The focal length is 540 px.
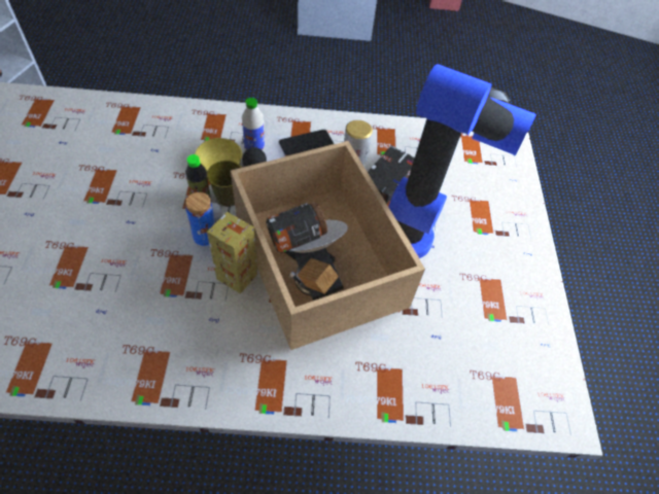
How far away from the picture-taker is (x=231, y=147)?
149.4cm

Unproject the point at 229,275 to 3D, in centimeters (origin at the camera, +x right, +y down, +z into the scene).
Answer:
(-22.7, 6.4, 121.3)

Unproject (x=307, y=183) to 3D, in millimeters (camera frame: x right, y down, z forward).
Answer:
(-57, -162, 1376)

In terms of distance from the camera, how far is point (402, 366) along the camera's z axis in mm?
1179

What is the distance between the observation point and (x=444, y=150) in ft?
3.571

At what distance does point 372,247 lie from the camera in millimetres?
1351

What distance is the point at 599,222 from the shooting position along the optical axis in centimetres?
233.1

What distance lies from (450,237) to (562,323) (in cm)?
33.8

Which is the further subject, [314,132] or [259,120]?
[314,132]

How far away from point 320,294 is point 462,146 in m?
0.705

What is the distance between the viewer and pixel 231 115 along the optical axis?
1595 mm

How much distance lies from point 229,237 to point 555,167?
191.5 cm

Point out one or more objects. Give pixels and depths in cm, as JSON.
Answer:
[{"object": "box", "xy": [390, 171], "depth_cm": 145.7}, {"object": "can", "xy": [359, 138], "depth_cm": 142.4}, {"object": "bowl", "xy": [218, 151], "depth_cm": 149.8}]

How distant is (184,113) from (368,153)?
55.9cm

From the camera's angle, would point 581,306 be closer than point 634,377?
No

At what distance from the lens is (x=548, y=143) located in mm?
2595

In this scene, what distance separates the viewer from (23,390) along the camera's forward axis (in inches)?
43.11

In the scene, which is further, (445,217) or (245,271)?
(445,217)
